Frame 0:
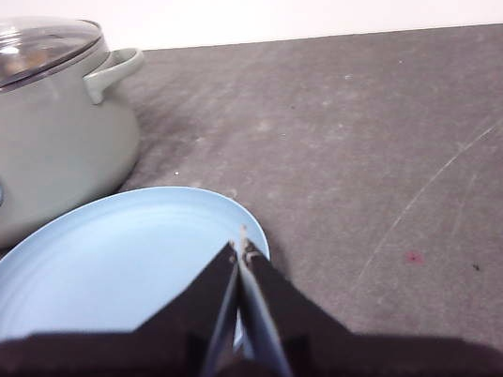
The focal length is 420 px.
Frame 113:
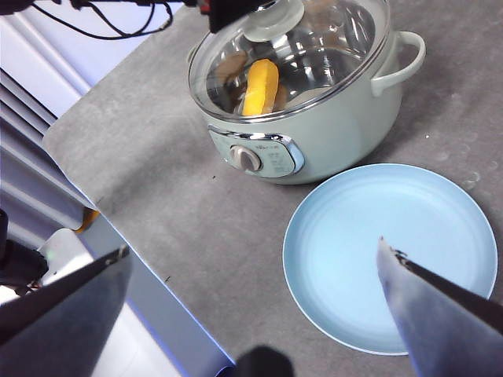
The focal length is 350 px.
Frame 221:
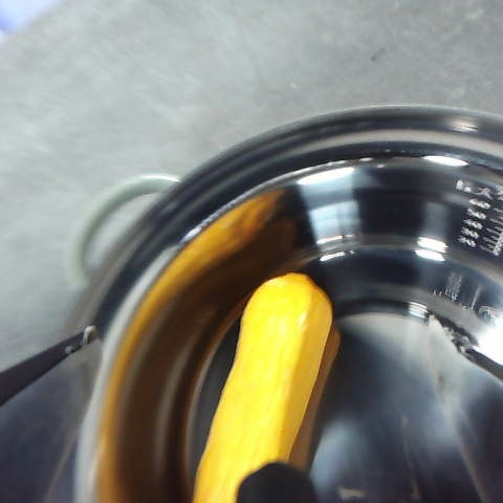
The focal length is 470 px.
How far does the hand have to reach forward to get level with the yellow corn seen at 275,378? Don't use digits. six centimetres
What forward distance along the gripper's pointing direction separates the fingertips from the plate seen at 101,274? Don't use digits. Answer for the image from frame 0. fifteen centimetres
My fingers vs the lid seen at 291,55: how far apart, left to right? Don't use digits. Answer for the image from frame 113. right: five centimetres
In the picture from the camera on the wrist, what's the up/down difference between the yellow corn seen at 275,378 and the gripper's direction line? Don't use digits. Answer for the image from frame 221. down: six centimetres
